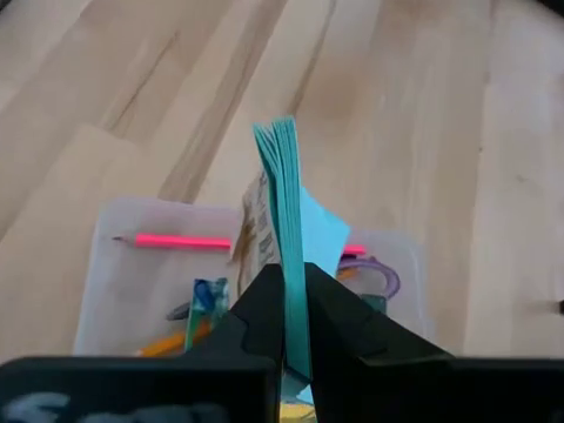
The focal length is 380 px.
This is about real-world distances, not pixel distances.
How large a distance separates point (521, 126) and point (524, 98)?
46mm

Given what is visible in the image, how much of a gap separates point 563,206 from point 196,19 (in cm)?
40.0

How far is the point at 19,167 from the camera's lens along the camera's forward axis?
223 millimetres

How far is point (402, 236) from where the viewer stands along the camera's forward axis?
0.317 metres

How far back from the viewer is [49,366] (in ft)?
0.110

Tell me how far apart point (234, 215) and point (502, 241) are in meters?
0.249

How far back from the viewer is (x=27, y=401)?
34mm

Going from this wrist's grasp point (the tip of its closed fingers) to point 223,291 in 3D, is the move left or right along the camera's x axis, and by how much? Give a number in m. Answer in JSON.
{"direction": "left", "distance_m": 0.037}

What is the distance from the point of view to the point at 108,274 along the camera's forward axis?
0.221 meters

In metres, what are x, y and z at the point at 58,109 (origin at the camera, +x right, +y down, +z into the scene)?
(-0.152, -0.069, 0.246)

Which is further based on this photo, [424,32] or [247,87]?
[424,32]

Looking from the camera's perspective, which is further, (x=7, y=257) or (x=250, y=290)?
(x=7, y=257)

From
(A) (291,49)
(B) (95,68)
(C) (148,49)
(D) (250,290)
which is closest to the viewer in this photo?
(D) (250,290)

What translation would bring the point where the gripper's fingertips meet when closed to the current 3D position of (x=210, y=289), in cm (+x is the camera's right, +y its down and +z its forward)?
(-4.4, 2.8, 11.7)

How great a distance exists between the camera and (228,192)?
272 mm

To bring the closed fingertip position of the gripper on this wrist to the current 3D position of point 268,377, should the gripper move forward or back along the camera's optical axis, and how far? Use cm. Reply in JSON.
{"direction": "back", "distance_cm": 7.2}

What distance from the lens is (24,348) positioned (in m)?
0.192

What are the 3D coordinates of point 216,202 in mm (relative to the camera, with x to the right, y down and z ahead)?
(-46, -6, 265)

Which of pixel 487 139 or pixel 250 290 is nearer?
pixel 250 290

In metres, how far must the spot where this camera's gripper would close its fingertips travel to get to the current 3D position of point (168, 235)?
0.154

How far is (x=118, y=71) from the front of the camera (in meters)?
0.274

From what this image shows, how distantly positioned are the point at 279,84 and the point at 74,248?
20.8 cm

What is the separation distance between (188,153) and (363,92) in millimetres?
182

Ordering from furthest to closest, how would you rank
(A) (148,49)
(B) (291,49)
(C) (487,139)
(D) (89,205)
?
(C) (487,139) > (B) (291,49) > (A) (148,49) > (D) (89,205)

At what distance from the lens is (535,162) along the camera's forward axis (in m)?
0.417

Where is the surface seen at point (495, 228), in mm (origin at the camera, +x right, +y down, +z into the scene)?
(192, 16, 360)

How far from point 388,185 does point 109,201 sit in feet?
0.727
